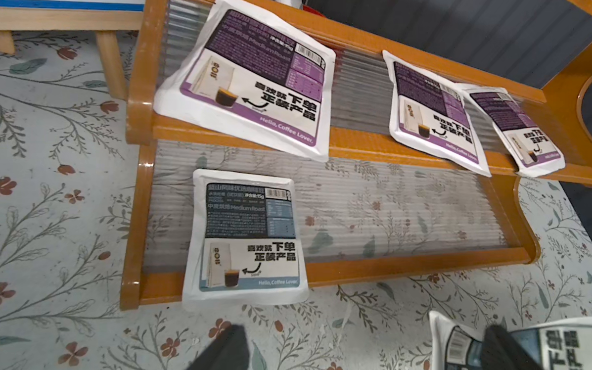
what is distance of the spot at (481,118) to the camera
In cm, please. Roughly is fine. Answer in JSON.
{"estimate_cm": 30}
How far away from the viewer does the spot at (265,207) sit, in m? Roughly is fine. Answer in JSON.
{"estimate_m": 0.33}
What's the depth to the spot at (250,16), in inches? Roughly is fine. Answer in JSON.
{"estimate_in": 10}
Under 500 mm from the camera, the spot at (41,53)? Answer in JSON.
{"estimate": true}
